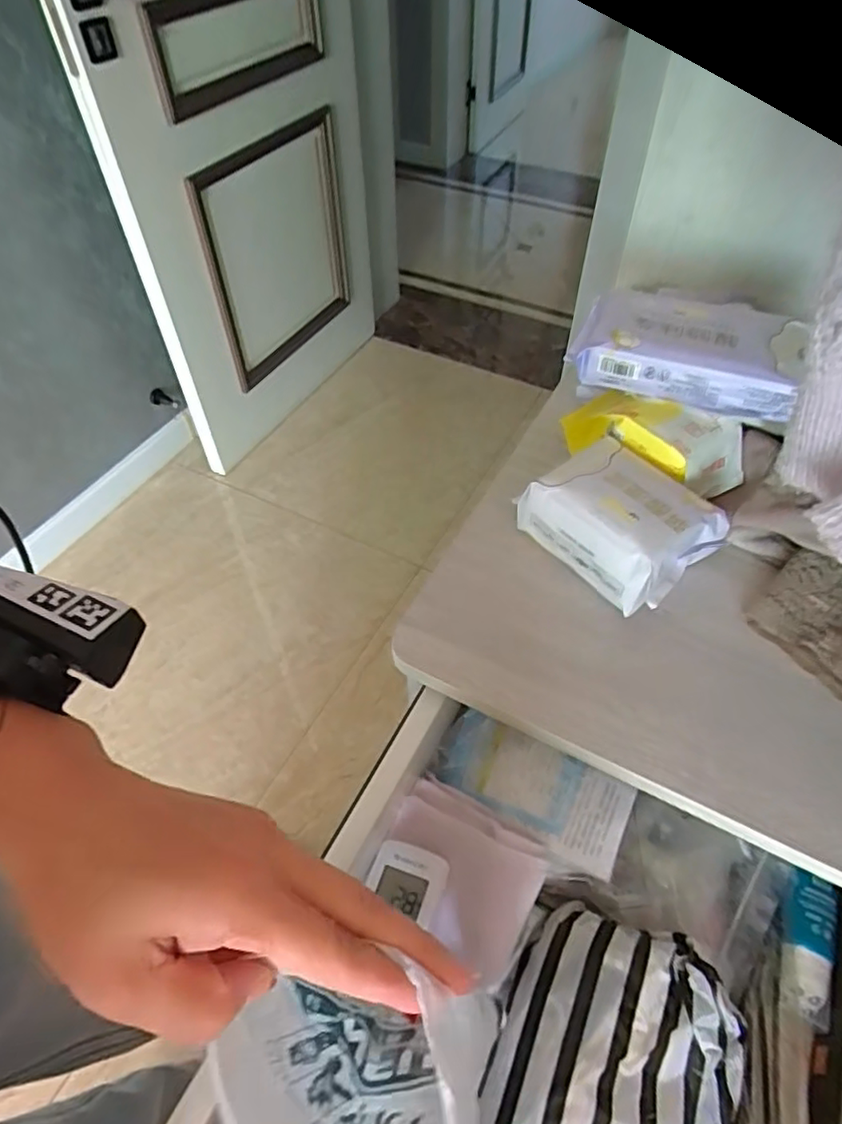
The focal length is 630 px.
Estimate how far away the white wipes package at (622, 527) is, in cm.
45.3
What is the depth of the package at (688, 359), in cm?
49.4
